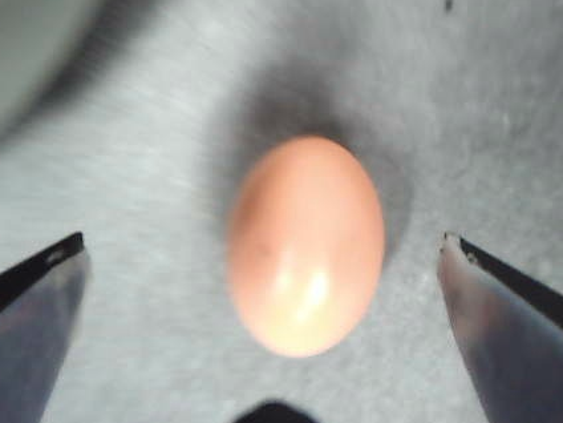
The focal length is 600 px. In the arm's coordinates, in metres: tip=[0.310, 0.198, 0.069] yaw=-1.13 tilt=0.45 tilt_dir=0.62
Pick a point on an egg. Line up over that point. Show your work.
Egg: at (307, 244)
Where the gripper would land: (271, 237)
Error right in the image ≈ 0.009 m
Error up in the image ≈ -0.001 m
Image right, in the arm's axes = (cos(yaw), sin(yaw)) = (cos(-1.13), sin(-1.13)) = (0.427, -0.904)
Image up, in the arm's axes = (-sin(yaw), cos(yaw)) = (0.904, 0.427)
Move = error right · image right + error up · image up = 0.009 · (0.427, -0.904) + (-0.001) · (0.904, 0.427) = (0.003, -0.009) m
Target = tip + move = (0.310, 0.198) + (0.003, -0.009) = (0.313, 0.189) m
Distance to move = √(0.003² + (-0.009)²) = 0.009 m
Lined up before moving (within 0.02 m)? 0.009 < 0.02, so yes
